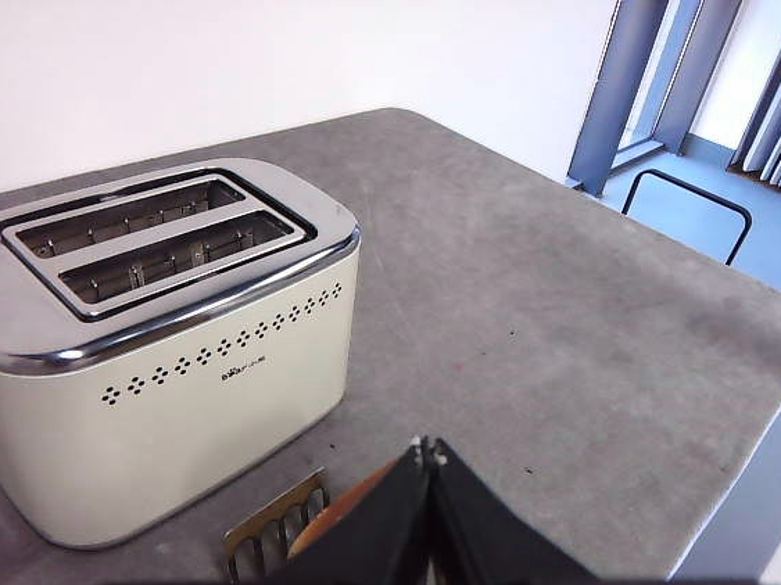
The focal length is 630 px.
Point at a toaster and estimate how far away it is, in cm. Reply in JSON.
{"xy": [171, 348], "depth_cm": 34.2}
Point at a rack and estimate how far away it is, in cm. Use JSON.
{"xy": [273, 521], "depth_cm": 42.1}
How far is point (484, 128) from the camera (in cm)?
143.5
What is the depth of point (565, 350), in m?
0.664
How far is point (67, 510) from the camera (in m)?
0.368
